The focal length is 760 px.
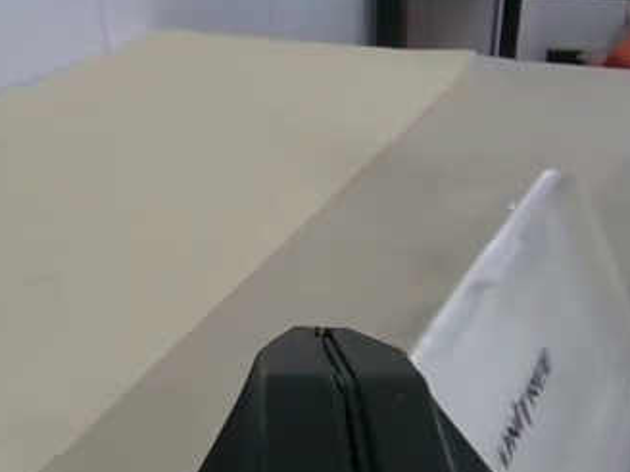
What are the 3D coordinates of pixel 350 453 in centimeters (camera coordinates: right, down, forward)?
(0.3, 1.9, 6.5)

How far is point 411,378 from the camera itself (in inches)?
2.96

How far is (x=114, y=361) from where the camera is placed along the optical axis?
11.76 inches

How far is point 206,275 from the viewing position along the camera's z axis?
0.360 m

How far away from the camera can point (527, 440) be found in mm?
186

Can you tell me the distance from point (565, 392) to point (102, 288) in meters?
0.221

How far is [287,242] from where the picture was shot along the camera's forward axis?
0.389 metres

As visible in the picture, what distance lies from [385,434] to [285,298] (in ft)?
0.889

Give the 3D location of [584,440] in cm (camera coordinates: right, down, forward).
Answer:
(7.8, 5.9, 21.9)

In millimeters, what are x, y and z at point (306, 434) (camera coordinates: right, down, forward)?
(-1, 18, 67)

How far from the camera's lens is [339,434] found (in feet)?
0.221

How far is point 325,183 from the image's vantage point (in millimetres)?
462

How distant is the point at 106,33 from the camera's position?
817 millimetres

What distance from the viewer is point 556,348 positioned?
0.211 m
